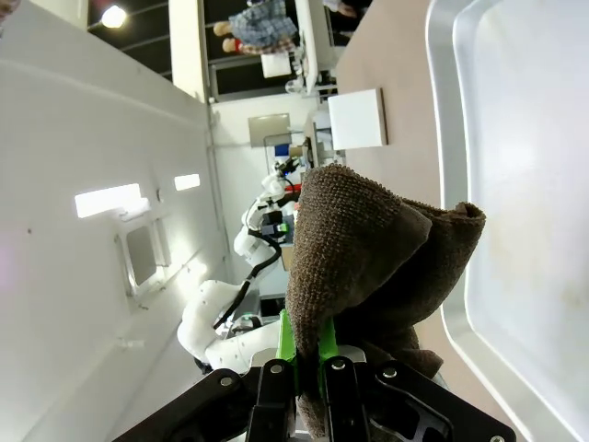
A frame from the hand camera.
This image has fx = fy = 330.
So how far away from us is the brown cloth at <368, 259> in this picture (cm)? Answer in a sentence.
The brown cloth at <368, 259> sits about 12.5 cm away.
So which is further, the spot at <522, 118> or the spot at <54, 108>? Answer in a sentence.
The spot at <54, 108> is further.
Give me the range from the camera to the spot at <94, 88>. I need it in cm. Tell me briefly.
Roughly 235.5 cm.
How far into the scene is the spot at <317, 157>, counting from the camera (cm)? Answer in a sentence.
I'd say 242.2 cm.
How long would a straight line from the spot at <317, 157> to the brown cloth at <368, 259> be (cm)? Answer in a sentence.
My estimate is 236.1 cm.
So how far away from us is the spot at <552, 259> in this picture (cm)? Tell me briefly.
19.3 cm from the camera.
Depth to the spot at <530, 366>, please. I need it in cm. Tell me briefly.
Somewhere near 21.6 cm.
